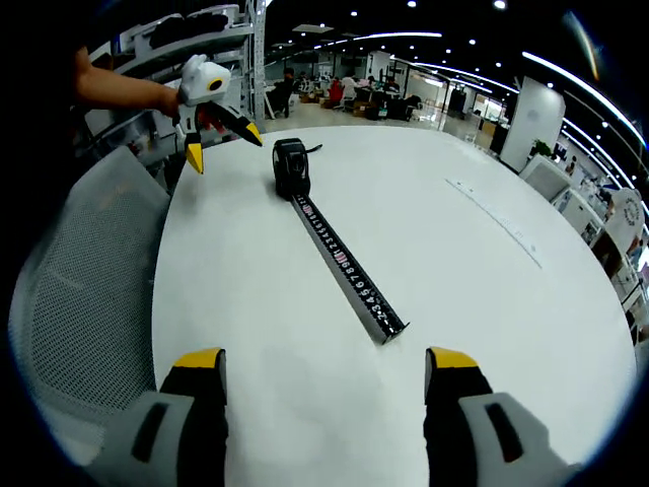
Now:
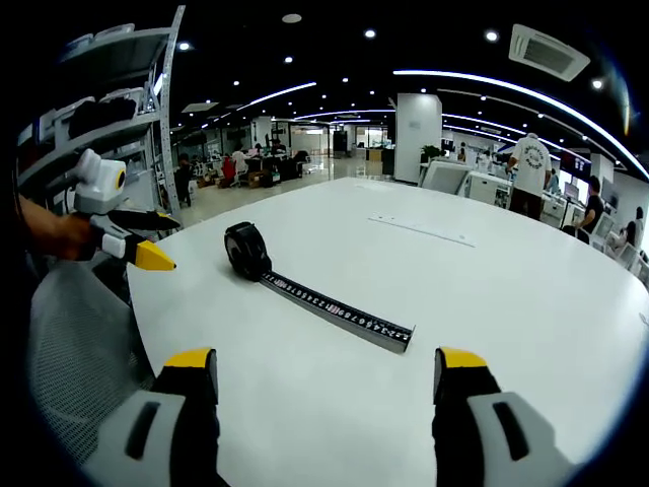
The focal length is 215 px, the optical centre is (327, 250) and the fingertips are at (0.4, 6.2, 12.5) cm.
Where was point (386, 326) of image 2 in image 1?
[381, 304]
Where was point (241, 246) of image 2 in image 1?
[282, 160]
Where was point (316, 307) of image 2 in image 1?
[325, 249]
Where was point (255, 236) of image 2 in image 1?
[297, 155]
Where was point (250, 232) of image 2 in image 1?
[294, 149]
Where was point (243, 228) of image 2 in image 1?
[288, 144]
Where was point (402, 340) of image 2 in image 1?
[387, 330]
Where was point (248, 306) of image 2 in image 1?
[266, 222]
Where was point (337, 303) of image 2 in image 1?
[347, 253]
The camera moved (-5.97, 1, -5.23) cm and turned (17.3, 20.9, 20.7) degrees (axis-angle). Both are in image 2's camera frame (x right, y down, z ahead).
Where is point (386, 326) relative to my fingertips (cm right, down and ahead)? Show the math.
Same point in image 1: (381, 304)
Lens distortion: small
With the camera's turn undone = (381, 304) rotated by (-17.3, -20.9, -20.7) degrees = (333, 365)
Disparity in x = 333 - 386 = -53 px
Pixels from centre = 333 - 327 = 6 px
Depth = (focal length * move right - pixels from centre * move ahead) / disparity = (215 * (-5.97) - 6 * (-5.23)) / (-53) = (-1283.55 - (-31.38)) / (-53) = -1252.17 / (-53) = 23.6 cm
Right of the camera: about 7.0 cm
Down from the camera: about 9.0 cm
Offset = (right, down, depth) - fingertips = (7.0, 9.0, 23.6) - (0.4, 6.2, 12.5) = (6.6, 2.8, 11.1) cm
Is that point where the fingertips would close? no
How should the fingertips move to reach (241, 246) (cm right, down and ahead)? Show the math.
Same point in image 1: (282, 160)
Lens distortion: small
With the camera's turn undone = (282, 160) rotated by (-17.3, -20.9, -20.7) degrees = (175, 258)
Disparity in x = 175 - 241 = -66 px
Pixels from centre = 175 - 327 = -152 px
Depth = (focal length * move right - pixels from centre * move ahead) / disparity = (215 * (-5.97) - (-152) * (-5.23)) / (-66) = (-1283.55 - 794.96) / (-66) = -2078.51 / (-66) = 31.5 cm
Right of the camera: about -13.4 cm
Down from the camera: about -0.6 cm
Offset = (right, down, depth) - fingertips = (-13.4, -0.6, 31.5) - (0.4, 6.2, 12.5) = (-13.8, -6.8, 19.0) cm
Is that point where the fingertips would close? no
